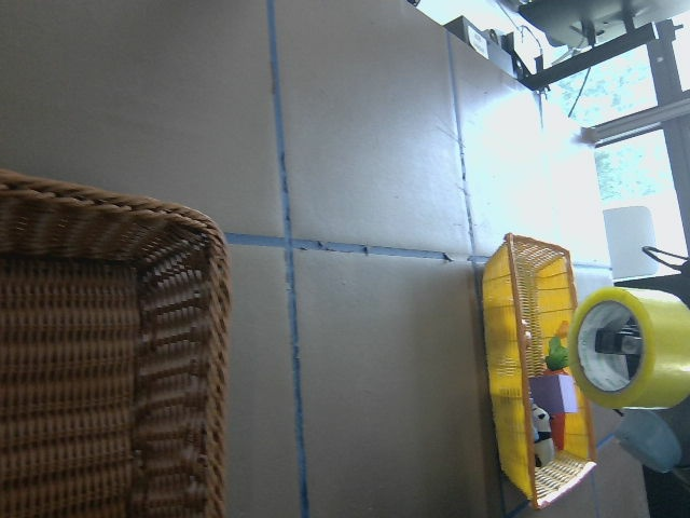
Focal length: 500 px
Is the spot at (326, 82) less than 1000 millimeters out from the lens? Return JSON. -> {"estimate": true}
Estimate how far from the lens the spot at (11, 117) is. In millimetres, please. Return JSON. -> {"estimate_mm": 353}
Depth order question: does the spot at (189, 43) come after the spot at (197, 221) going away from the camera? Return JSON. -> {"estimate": true}
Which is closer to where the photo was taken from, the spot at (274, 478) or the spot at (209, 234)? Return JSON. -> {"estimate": "spot at (209, 234)"}
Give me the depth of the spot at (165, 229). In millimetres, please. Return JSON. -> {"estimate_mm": 364}
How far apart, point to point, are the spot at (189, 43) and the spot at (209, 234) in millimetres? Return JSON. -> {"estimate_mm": 227}
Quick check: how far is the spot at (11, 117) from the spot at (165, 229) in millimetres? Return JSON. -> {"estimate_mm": 132}
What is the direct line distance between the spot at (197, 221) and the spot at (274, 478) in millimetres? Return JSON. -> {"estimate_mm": 265}
